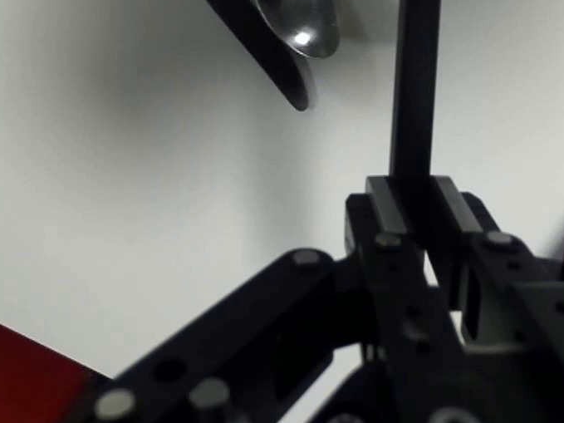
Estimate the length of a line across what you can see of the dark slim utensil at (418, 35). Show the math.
Physical size ≈ 1.1 cm
Endpoints: (398, 34), (438, 36)
Size in the image = √((438 - 398)² + (36 - 34)²) = 40 px
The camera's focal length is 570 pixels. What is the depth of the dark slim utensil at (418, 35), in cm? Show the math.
Distance = focal length · physical size / size in the image = 570 · 1.1 / 40 = 15.7 cm
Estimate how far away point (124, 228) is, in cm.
39.1
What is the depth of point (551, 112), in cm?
28.0
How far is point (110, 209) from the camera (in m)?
0.386
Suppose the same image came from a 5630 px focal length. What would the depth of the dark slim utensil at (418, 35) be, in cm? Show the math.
Distance = focal length · physical size / size in the image = 5630 · 1.1 / 40 = 154.8 cm
